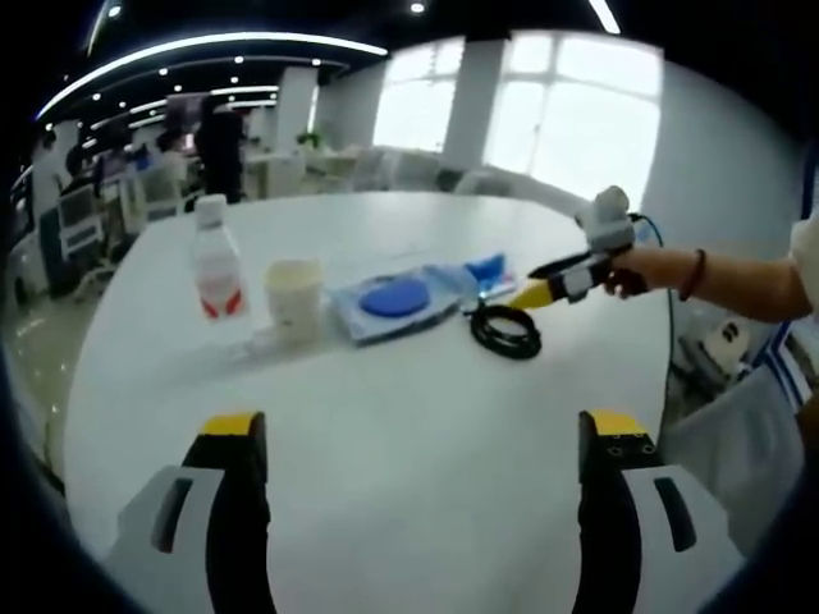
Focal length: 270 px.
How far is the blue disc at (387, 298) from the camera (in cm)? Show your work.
Physical size: about 9.8 cm
Endpoints: (361, 298), (429, 298)
Size in the image = 429 - 361 = 68 px
Depth = focal length * physical size / size in the image = 270 * 9.8 / 68 = 38.9 cm
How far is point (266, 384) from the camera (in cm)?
23.7
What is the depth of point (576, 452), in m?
0.220
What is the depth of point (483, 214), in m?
1.054
